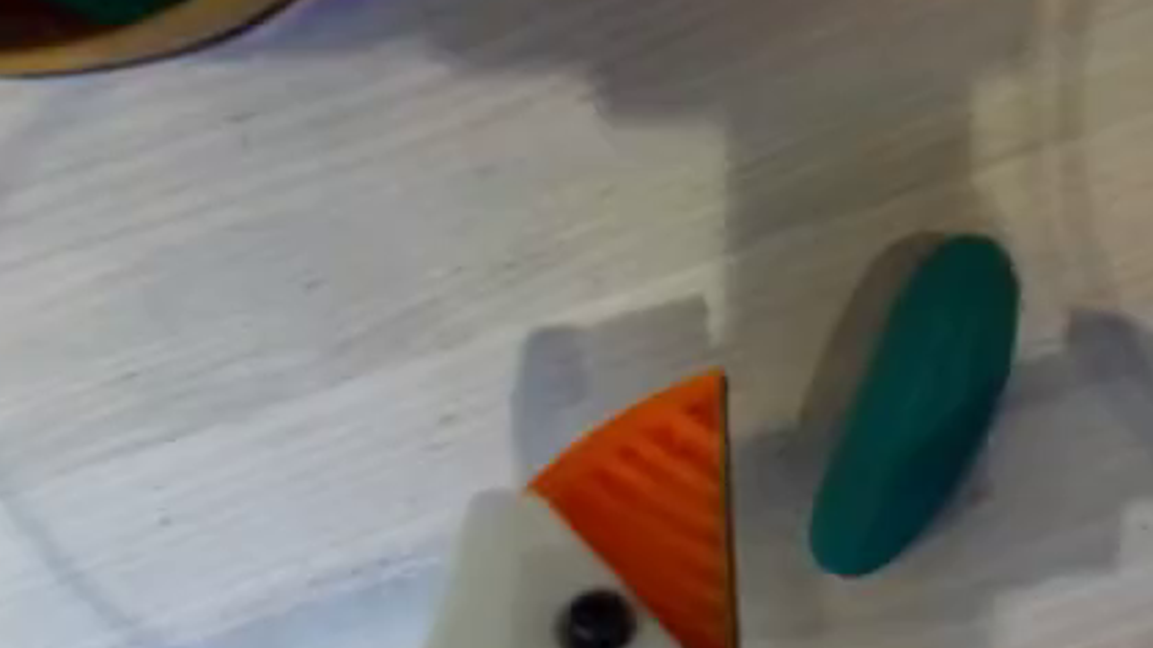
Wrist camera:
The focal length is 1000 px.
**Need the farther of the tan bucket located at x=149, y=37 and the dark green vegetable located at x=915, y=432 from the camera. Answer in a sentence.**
The dark green vegetable is the more distant one.

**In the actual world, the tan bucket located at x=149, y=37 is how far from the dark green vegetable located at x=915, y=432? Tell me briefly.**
Close to 6.6 inches.

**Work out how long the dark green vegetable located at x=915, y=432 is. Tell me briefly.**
3.4 inches end to end.

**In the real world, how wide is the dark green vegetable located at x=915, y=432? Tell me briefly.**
Around 1.2 inches across.

